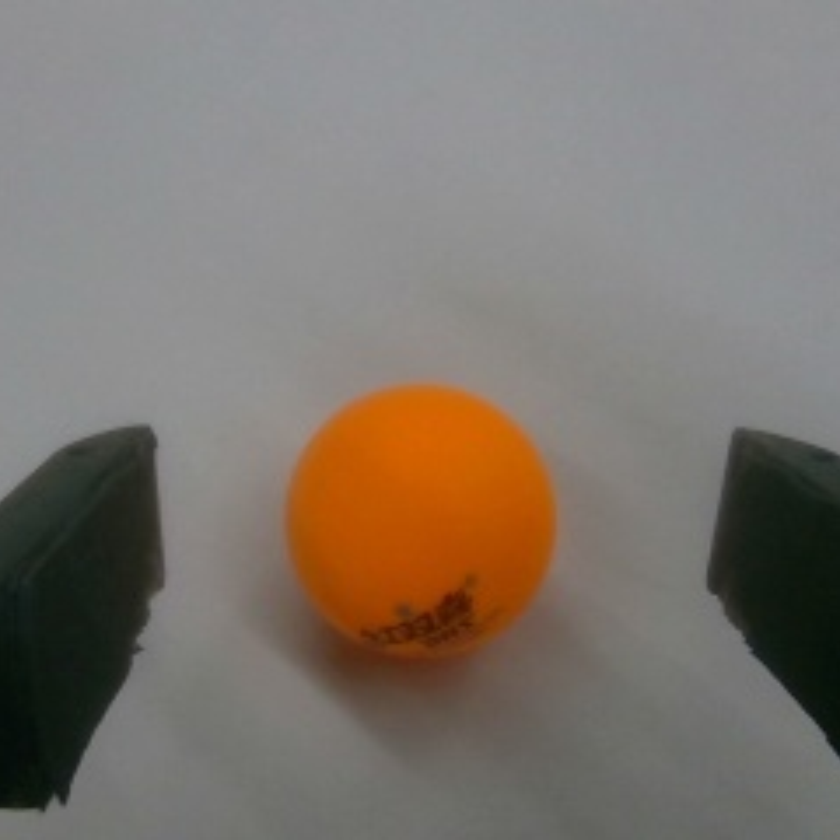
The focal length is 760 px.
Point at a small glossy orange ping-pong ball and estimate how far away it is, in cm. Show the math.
Location: (421, 523)
Endpoints: (421, 386), (421, 659)
Size in the image = 659 − 386 = 273 px
Physical size ≈ 3.8 cm
Distance from the camera = focal length × physical size ÷ size in the image = 760 × 3.8 ÷ 273 = 10.6 cm
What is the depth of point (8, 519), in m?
0.07
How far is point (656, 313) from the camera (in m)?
0.16
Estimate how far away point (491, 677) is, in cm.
12.6
